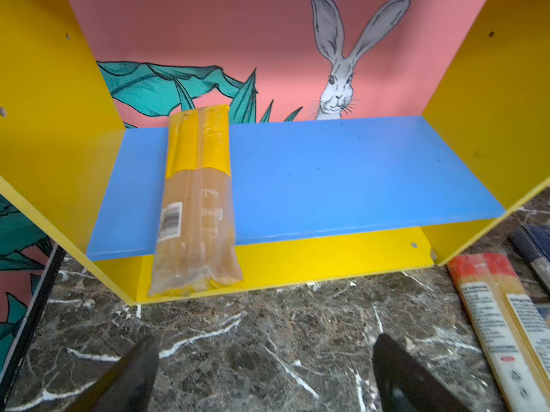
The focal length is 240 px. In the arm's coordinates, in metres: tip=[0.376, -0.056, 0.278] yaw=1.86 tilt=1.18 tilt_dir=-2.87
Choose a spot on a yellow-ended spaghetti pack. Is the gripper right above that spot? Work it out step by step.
Yellow-ended spaghetti pack: pixel (195, 264)
Going straight down, the gripper lands at: (252, 405)
Error right in the image ≈ -0.052 m
Error up in the image ≈ 0.077 m
Image right, in the arm's axes = (cos(yaw), sin(yaw)) = (cos(1.86), sin(1.86)) = (-0.285, 0.958)
Image up, in the arm's axes = (-sin(yaw), cos(yaw)) = (-0.958, -0.285)
Move = error right * image right + error up * image up = -0.052 * (-0.285, 0.958) + 0.077 * (-0.958, -0.285) = (-0.059, -0.072) m
Target = tip + move = (0.376, -0.056) + (-0.059, -0.072) = (0.317, -0.128) m
Distance to move = sqrt((-0.059)^2 + (-0.072)^2) = 0.093 m
Lined up (within 0.02 m)? 0.093 >= 0.02, so no
